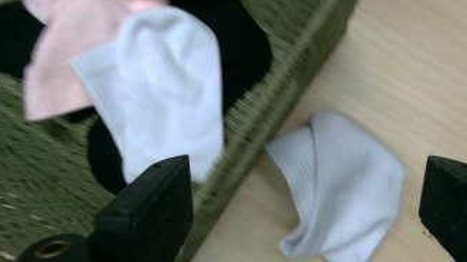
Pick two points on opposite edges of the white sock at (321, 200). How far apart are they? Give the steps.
Physical size ~ 12.2 cm
Opposite edges: (293, 258), (359, 126)
Size in pixels = sqrt((359 - 293)**2 + (258 - 126)**2) = 148 px
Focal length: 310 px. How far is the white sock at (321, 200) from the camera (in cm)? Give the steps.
Depth = focal length * physical size / size in pixels = 310 * 12.2 / 148 = 25.6 cm
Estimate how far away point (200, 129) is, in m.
0.250
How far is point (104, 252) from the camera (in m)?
0.064
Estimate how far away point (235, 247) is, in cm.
25.9
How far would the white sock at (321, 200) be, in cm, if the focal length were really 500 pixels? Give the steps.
Depth = focal length * physical size / size in pixels = 500 * 12.2 / 148 = 41.2 cm
